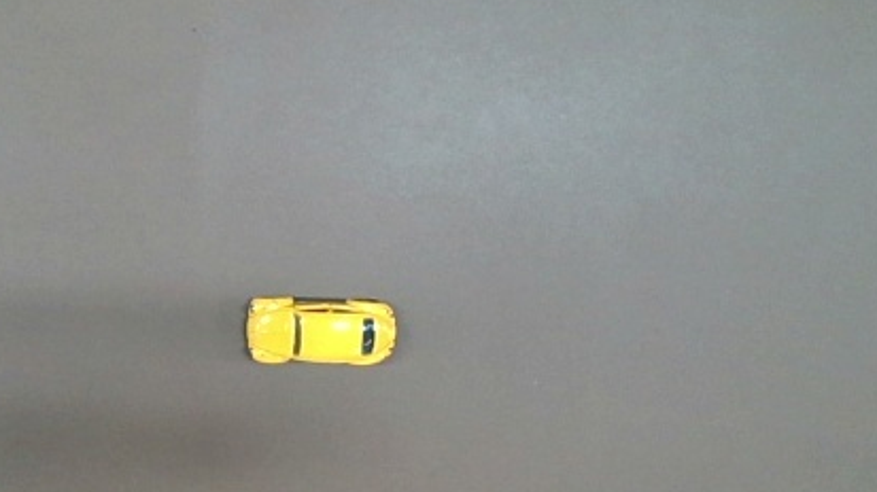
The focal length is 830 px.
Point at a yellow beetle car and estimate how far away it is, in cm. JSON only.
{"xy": [319, 329], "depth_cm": 56.9}
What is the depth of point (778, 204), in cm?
57.4
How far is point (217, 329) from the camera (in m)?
0.605
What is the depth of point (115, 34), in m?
0.568
